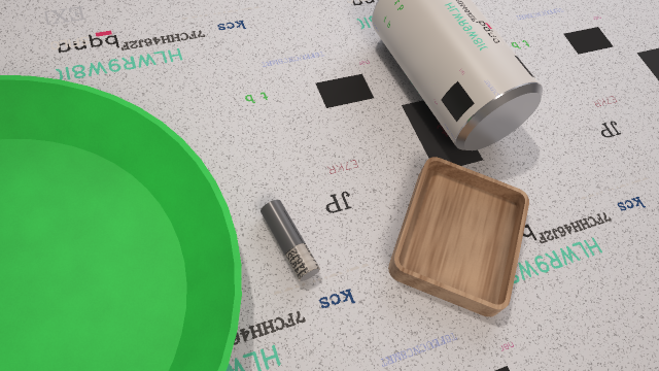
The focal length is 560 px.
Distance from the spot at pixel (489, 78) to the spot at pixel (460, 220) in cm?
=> 9 centimetres
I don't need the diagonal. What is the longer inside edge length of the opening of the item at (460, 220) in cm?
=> 8 centimetres
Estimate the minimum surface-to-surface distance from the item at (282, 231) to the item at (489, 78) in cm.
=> 12 centimetres
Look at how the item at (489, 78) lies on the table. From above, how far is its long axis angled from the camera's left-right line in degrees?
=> 63°
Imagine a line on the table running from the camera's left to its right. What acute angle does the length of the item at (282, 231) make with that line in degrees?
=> 60°
